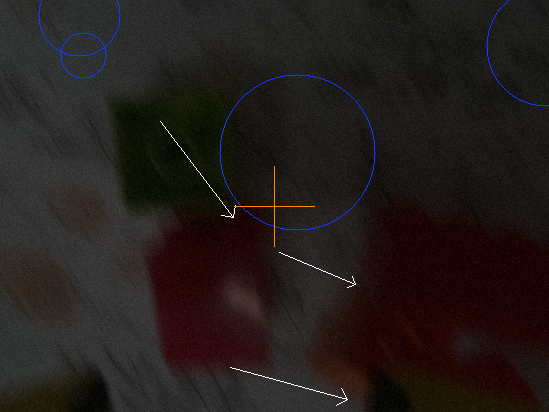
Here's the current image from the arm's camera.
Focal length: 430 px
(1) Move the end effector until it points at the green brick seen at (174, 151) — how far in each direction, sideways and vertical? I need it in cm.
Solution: left 1.8 centimetres, up 3.8 centimetres
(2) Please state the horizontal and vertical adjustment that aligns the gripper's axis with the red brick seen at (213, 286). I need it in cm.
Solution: left 0.7 centimetres, up 0.7 centimetres
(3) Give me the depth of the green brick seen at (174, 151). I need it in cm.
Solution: ~12.5 centimetres
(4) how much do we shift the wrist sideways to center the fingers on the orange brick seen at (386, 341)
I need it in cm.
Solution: right 4.4 centimetres
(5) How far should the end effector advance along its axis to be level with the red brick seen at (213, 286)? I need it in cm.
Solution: ~3.0 centimetres
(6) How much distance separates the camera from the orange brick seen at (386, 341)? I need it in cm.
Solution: ~12.7 centimetres
